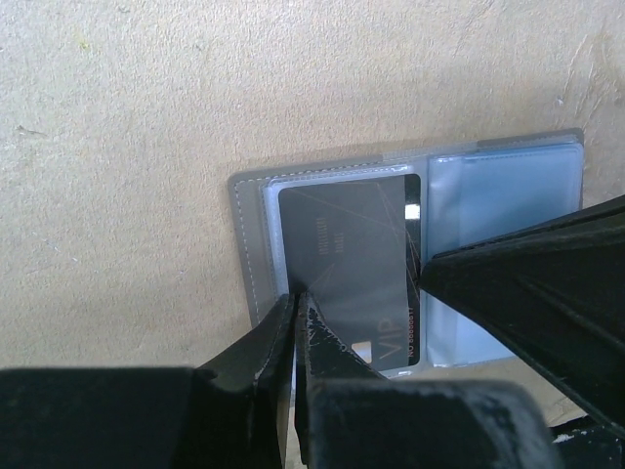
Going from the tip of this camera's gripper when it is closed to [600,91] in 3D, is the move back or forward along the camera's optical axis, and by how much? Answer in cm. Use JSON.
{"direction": "forward", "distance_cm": 2.4}

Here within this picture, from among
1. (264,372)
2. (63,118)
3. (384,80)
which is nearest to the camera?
(264,372)

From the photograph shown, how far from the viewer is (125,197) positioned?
13.4 centimetres

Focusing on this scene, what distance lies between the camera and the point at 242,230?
0.481 ft

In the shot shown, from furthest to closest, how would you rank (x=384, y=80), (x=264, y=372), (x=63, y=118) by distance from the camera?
(x=384, y=80) → (x=63, y=118) → (x=264, y=372)

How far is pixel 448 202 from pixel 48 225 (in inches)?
5.82

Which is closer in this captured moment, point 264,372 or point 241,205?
point 264,372

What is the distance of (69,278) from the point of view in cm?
13.5

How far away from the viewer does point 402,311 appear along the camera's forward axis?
0.16 meters

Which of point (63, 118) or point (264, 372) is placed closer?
point (264, 372)

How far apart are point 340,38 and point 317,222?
68 mm

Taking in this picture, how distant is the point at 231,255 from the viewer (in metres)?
0.15

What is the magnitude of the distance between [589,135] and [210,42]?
17.2 centimetres

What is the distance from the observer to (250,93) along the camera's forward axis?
136 mm

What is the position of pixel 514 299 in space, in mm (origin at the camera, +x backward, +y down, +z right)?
(-127, 21, 67)

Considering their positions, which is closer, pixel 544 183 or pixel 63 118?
pixel 63 118

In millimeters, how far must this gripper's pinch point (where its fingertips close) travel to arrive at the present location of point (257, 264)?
21

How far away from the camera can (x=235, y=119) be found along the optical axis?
13.7 cm

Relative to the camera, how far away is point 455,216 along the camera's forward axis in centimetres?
15.4

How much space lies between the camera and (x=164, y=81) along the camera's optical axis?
128mm

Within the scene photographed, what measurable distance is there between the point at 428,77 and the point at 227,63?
0.257ft

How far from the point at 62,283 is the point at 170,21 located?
99 mm

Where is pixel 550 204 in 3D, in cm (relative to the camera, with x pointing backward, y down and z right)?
(-15.6, -1.4, 9.7)

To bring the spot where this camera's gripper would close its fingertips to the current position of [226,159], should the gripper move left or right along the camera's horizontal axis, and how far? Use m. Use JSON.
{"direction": "left", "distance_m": 0.025}

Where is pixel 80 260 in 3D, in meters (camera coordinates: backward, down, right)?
(-0.135, 0.008, -0.085)

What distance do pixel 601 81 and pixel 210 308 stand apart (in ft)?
0.66

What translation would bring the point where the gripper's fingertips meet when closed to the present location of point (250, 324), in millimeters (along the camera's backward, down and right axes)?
(-8, 11, -19)
